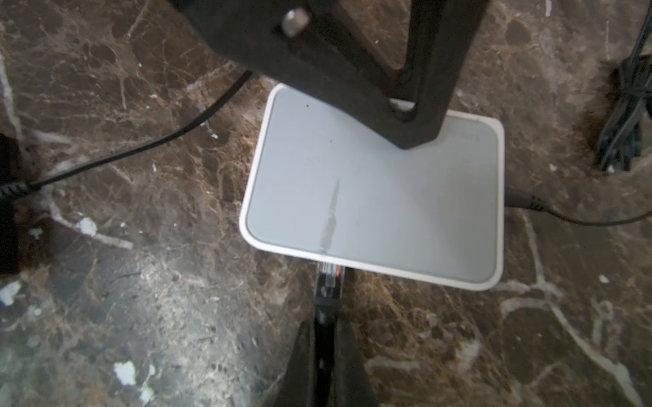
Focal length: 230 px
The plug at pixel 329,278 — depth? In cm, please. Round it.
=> 9
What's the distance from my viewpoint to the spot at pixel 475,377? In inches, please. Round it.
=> 4
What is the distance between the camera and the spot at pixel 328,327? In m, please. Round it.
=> 0.09
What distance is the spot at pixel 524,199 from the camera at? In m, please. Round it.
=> 0.11
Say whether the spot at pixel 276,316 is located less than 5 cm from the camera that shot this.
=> no
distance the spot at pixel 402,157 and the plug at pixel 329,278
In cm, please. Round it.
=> 6
